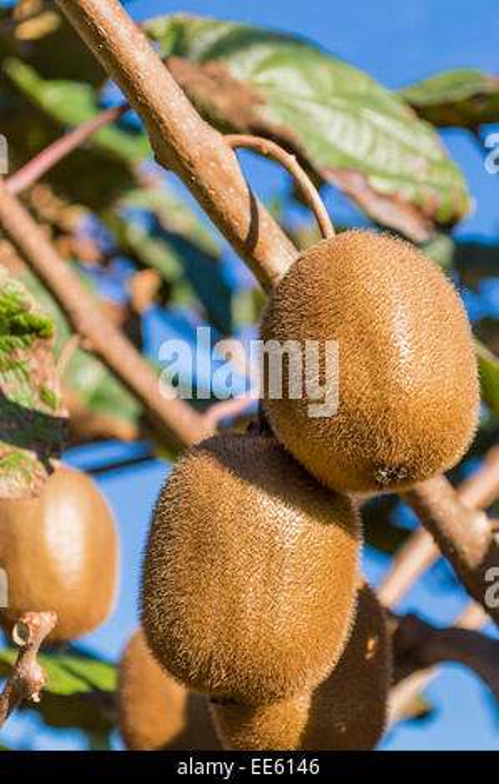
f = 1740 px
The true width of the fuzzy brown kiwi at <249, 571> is 47 millimeters.
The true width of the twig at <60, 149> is 5 millimeters.
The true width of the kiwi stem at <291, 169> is 3 millimeters.
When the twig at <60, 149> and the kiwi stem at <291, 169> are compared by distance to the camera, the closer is the kiwi stem.
